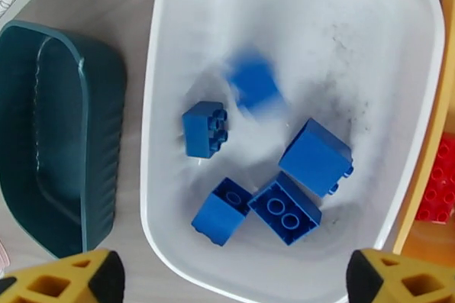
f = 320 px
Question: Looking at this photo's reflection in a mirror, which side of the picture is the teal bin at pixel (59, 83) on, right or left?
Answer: right

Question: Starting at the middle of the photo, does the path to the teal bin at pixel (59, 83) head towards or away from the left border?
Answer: towards

